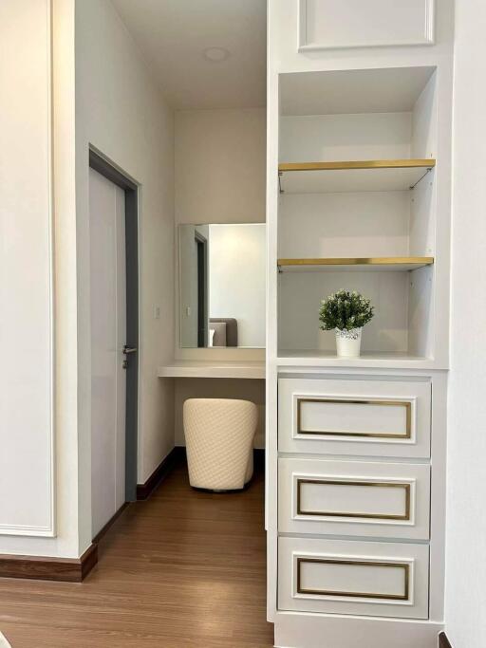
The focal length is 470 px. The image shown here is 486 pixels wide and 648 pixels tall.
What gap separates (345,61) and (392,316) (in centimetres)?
102

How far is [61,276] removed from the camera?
213cm

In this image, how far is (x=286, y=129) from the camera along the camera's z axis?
2059mm

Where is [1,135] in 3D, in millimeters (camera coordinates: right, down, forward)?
(-1085, -849, 2117)

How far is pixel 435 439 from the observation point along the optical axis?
1.67m

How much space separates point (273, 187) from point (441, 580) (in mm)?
1532

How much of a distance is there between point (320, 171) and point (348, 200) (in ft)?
1.14

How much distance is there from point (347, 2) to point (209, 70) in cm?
177

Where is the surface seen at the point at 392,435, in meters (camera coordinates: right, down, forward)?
(0.54, 0.40, 1.69)

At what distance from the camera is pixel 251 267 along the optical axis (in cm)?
385

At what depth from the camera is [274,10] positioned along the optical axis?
5.53 feet

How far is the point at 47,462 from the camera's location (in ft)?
6.99

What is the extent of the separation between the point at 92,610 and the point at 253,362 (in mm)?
2175

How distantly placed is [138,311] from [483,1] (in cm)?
231

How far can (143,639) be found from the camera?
1.78 meters

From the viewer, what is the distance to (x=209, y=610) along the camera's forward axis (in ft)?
6.43

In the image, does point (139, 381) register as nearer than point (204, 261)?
Yes

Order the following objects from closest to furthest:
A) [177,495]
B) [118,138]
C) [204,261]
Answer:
1. [118,138]
2. [177,495]
3. [204,261]

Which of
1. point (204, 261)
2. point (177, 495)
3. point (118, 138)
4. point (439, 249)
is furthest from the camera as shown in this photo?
point (204, 261)

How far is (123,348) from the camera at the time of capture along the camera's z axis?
2953 mm

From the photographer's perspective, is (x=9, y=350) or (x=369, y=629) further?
(x=9, y=350)

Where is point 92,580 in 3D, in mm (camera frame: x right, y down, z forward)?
(-694, 1182, 2174)

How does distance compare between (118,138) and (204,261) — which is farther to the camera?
(204,261)
